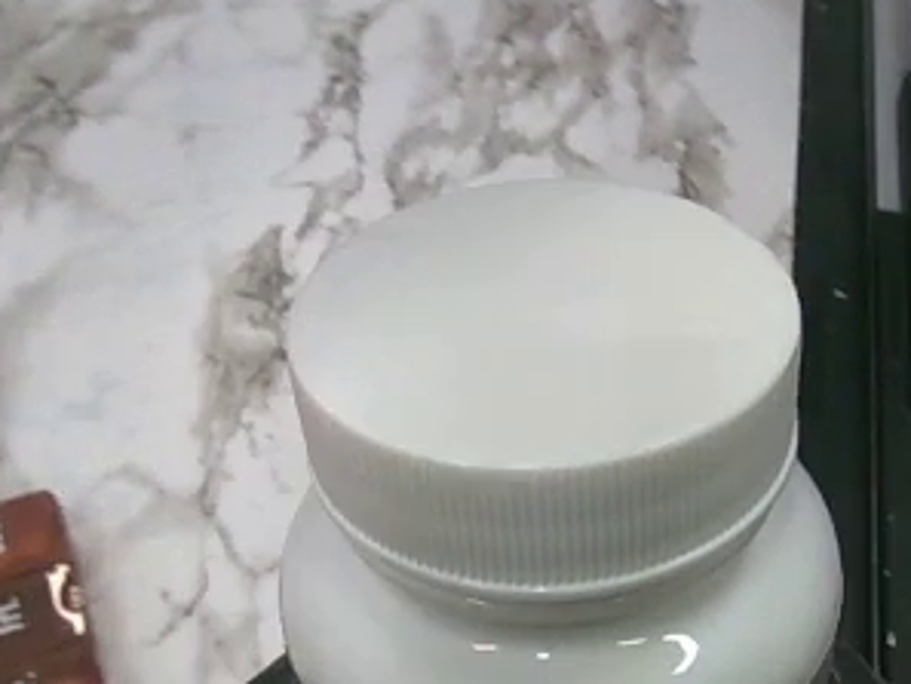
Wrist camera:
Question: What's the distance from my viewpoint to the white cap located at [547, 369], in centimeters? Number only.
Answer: 8.4

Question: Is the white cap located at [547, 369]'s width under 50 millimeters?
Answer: yes

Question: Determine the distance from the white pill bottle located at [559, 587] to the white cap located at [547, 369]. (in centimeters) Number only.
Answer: 1.5

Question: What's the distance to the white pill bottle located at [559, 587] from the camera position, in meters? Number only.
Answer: 0.083

